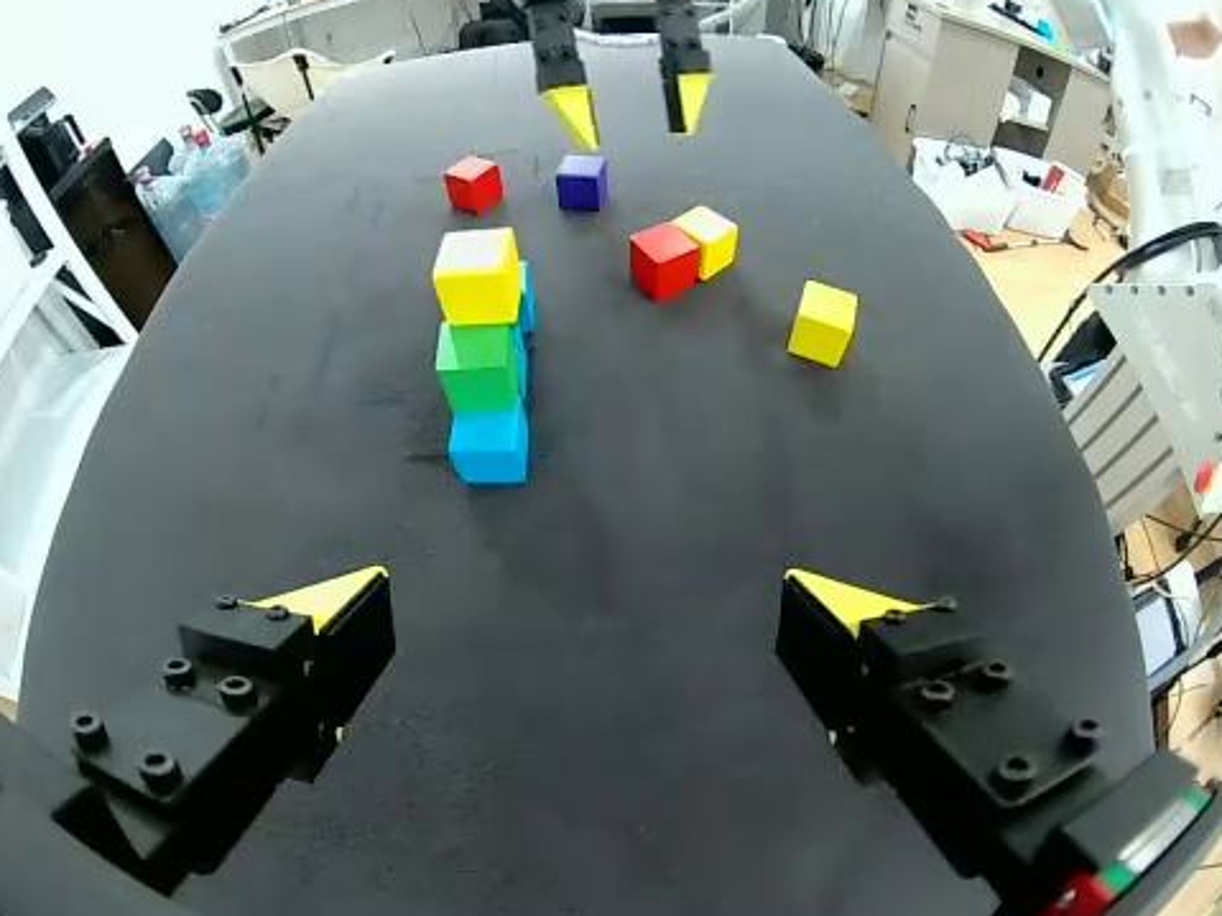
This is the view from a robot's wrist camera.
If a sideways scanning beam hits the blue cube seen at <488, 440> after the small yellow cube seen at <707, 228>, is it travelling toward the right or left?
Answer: left
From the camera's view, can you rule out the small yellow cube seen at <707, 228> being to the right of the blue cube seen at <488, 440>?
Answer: no
